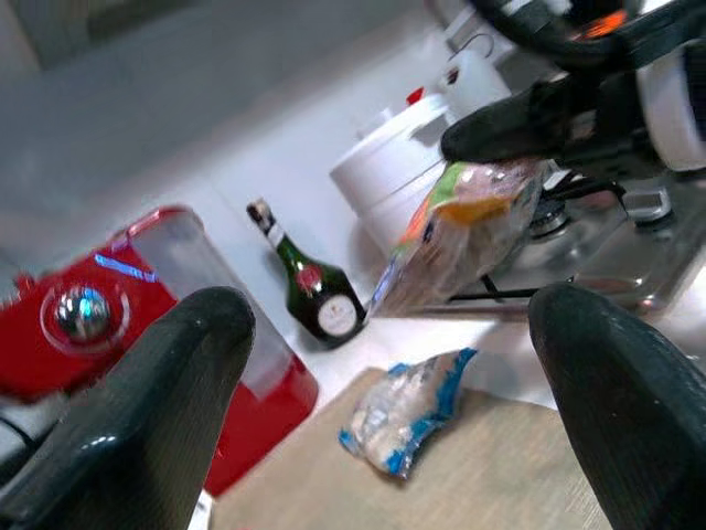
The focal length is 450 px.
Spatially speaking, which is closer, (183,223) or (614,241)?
(614,241)

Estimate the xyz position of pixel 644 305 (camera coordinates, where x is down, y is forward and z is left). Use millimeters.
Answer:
(23, 290, -189)

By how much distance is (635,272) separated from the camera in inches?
12.41

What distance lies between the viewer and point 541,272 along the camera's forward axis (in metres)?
0.416

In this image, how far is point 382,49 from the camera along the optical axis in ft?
2.815

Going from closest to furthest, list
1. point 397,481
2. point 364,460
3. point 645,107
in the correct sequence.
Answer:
point 645,107 → point 397,481 → point 364,460

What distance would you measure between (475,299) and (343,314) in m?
0.224

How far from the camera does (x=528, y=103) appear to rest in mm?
208

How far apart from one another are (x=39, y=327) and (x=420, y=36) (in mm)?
819

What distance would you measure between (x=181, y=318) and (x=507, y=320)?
1.202 ft

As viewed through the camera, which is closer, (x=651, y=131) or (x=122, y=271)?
(x=651, y=131)

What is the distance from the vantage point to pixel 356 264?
2.521ft

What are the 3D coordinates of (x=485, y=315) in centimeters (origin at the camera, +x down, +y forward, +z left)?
(4.4, 43.9, -12.9)

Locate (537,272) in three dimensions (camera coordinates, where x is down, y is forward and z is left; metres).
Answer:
(0.002, 0.421, -0.173)

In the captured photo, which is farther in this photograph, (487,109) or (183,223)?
(183,223)

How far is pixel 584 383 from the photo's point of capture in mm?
78

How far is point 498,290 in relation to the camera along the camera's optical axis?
43.2 cm

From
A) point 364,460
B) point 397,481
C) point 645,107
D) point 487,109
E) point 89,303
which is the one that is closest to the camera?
point 645,107

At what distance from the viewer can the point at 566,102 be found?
0.622ft

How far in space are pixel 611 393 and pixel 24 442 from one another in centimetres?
56.8

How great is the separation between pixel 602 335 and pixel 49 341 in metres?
0.468

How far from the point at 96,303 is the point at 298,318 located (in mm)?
278

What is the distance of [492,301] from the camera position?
0.429m
